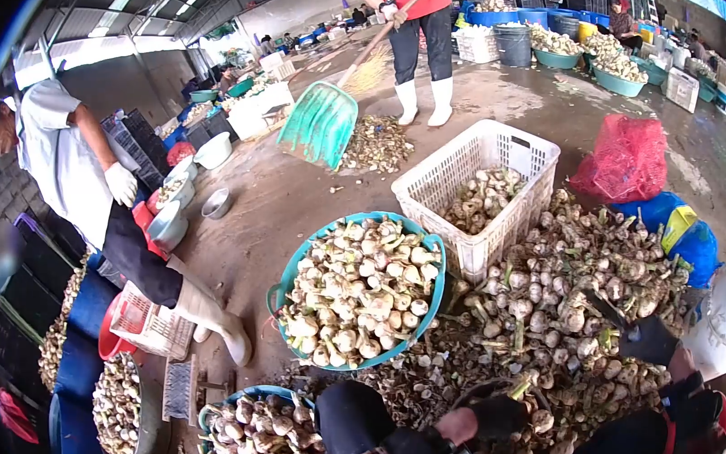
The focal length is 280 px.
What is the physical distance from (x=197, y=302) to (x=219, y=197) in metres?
1.101

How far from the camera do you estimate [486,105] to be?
1605 millimetres

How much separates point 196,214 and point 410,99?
70.81 inches

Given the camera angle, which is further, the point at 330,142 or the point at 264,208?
the point at 264,208

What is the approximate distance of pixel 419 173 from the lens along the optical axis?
3.065 ft

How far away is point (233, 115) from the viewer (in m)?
2.773

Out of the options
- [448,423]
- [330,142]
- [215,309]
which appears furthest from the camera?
[330,142]

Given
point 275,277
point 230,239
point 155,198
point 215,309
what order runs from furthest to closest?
point 155,198
point 230,239
point 275,277
point 215,309

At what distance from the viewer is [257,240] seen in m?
1.426

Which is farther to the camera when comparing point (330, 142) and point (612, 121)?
point (330, 142)

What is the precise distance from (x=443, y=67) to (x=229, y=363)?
184.9 cm

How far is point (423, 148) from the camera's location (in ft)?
4.852

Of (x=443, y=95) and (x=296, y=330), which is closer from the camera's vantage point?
(x=296, y=330)

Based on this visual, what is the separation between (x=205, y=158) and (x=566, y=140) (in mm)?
2962

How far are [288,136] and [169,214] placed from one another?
118.4 cm

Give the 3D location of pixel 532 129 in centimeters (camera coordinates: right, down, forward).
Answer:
(96.7, -58.8, 133.0)

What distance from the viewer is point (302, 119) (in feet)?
4.007

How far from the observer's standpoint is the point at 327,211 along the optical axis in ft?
4.580

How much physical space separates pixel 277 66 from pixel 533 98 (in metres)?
4.333

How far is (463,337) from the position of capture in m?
0.763

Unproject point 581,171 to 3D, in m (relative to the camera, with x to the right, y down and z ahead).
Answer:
(0.962, -0.270, 0.938)

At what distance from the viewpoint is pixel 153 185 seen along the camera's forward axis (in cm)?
244.1

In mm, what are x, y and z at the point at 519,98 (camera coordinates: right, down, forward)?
(1078, -932, 1590)
